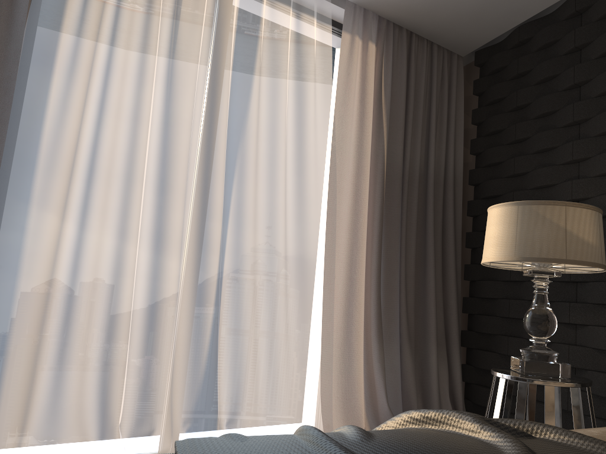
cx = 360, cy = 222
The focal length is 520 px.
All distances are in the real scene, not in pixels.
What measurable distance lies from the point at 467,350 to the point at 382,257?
80cm

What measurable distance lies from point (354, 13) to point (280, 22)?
51cm

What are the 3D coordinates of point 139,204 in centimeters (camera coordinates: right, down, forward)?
(-93, -7, 219)

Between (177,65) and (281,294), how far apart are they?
118cm

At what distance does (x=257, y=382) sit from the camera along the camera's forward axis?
8.23 ft

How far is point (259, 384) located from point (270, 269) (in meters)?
0.56

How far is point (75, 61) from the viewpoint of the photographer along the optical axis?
2.10m

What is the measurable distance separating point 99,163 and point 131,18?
66 cm

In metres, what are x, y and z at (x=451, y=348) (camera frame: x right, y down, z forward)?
(0.54, 0.75, 3.07)

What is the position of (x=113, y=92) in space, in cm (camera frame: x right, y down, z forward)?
(-103, -54, 218)

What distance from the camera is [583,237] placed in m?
1.85

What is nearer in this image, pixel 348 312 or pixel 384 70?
pixel 348 312

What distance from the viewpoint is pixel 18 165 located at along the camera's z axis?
198cm

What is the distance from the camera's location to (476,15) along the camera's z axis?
3.00m

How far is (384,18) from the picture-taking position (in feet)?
10.2

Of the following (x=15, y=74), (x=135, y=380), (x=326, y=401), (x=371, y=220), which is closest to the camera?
(x=15, y=74)

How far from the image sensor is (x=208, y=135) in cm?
245

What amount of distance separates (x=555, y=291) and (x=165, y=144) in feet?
6.49

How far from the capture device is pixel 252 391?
8.09 feet

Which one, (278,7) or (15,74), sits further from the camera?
(278,7)

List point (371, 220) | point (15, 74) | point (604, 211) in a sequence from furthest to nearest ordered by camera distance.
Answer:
point (371, 220) → point (604, 211) → point (15, 74)

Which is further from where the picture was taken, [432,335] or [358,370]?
[432,335]

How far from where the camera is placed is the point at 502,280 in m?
2.91
